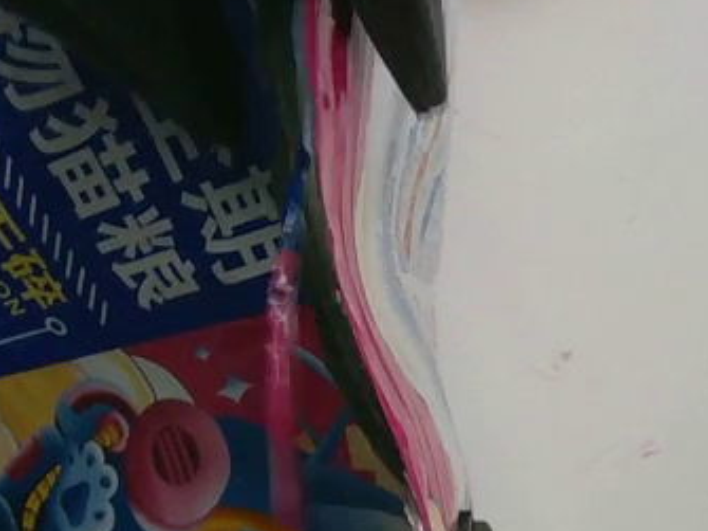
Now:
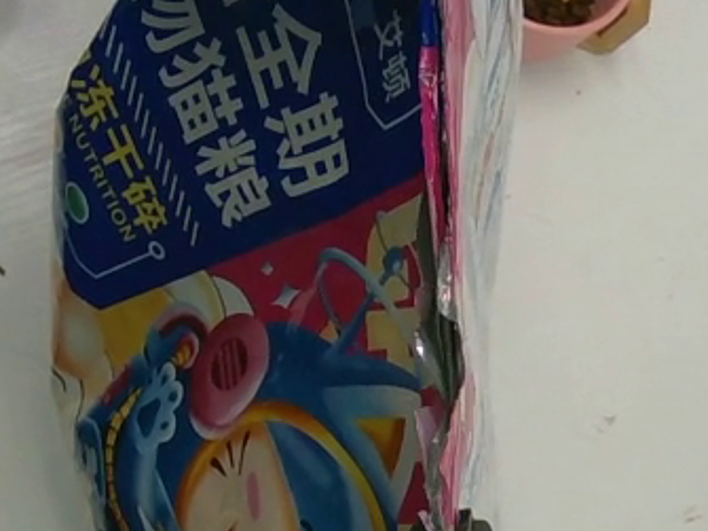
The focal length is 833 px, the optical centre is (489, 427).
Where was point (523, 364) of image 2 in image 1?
[474, 299]
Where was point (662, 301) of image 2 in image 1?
[622, 225]
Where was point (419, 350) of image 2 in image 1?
moved
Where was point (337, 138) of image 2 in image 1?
moved
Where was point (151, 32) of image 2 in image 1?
moved
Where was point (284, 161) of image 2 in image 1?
moved
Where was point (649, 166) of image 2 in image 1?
[610, 74]
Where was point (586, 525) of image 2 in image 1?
[541, 466]
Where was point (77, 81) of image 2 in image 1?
moved
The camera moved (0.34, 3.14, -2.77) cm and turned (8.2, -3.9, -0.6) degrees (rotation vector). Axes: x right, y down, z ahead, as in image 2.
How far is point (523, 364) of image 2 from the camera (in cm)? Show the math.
Match in image 1: (474, 299)
Lens distortion: small
Corrected for the turn = (474, 299) rotated by (-8.2, 3.9, 0.6) degrees = (531, 419)
Shift in y = 419 - 364 = 55 px
Pixels from centre = 419 - 427 = -8 px
Depth = (focal length * move down - pixels from centre * move ahead) / shift = (833 * 3.14 - (-8) * (-2.77)) / 55 = (2615.62 - 22.16) / 55 = 2593.46 / 55 = 47.2 cm
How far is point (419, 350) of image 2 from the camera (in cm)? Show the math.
Match in image 1: it moved, so can't triangulate
Depth: about 17.6 cm
